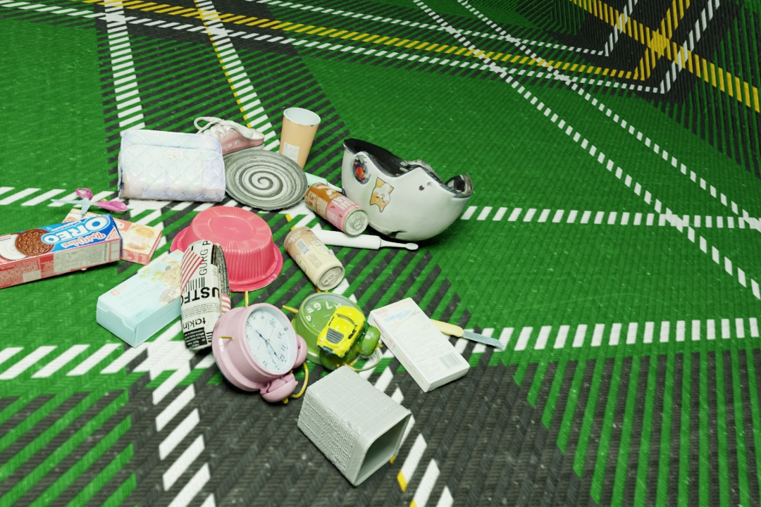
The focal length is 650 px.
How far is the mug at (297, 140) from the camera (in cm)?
138.1
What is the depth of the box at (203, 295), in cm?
94.0
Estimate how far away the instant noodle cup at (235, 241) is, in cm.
109.4
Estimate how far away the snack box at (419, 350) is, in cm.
101.9
